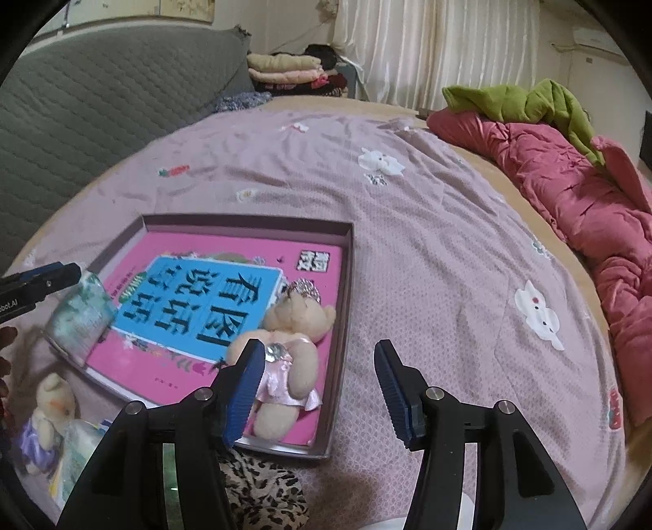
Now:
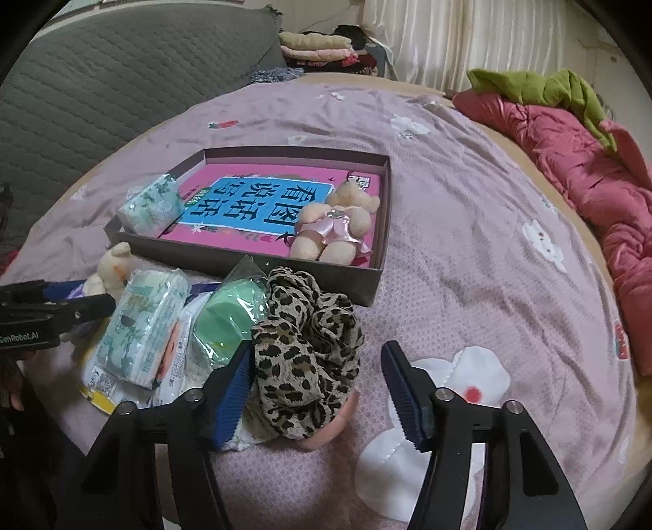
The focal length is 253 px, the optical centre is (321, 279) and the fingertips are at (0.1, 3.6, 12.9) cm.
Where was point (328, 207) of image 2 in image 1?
[266, 335]
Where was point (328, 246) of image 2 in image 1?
[263, 407]
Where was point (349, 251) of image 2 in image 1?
[288, 419]
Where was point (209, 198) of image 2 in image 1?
[142, 292]
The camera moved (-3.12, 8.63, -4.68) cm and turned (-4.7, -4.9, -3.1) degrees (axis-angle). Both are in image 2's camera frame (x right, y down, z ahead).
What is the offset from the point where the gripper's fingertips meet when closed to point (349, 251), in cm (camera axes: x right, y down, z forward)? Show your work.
Match in image 1: (288, 419)
Lens distortion: too large to triangulate
Depth by eye ~ 18.0 cm
Right of the camera = (x - centre x) * depth / focal length = (349 - 321) * 18.0 / 253 = 2.0 cm
Down from the camera = (y - centre y) * depth / focal length = (251 - 279) * 18.0 / 253 = -2.0 cm
From the fingertips = (right, down, depth) - fingertips = (2.0, -2.0, 18.0) - (0.1, 3.6, 12.9) = (1.9, -5.6, 5.1) cm
Between the fingers? no
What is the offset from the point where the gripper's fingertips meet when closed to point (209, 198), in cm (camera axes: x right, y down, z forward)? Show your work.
Match in image 1: (142, 292)
Lens distortion: too large to triangulate
Depth by eye ~ 28.3 cm
Right of the camera ~ -14.1 cm
Down from the camera ~ -10.1 cm
From the fingertips = (right, down, depth) - fingertips = (-14.1, -10.1, 28.3) - (0.1, 3.6, 12.9) = (-14.2, -13.7, 15.4) cm
Between the fingers? no
